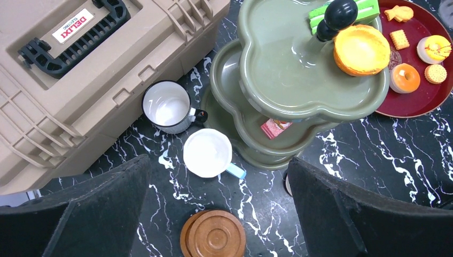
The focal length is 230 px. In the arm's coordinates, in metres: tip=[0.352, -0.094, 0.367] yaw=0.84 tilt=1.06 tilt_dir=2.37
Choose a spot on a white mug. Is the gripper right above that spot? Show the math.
White mug: pixel (169, 112)
Going straight down, the gripper lands at: (209, 167)
Error right in the image: about -0.081 m
Error up in the image: about 0.109 m
Image right, in the arm's axes = (cos(yaw), sin(yaw)) = (cos(0.84), sin(0.84)) = (0.667, 0.745)
Image up, in the arm's axes = (-sin(yaw), cos(yaw)) = (-0.745, 0.667)
Move = error right * image right + error up * image up = -0.081 * (0.667, 0.745) + 0.109 * (-0.745, 0.667) = (-0.135, 0.012) m
New position = tip + move = (0.352, -0.094) + (-0.135, 0.012) = (0.217, -0.082) m
Length of the move = sqrt((-0.135)^2 + 0.012^2) = 0.136 m
Lined up (within 0.02 m)? 0.136 >= 0.02, so no
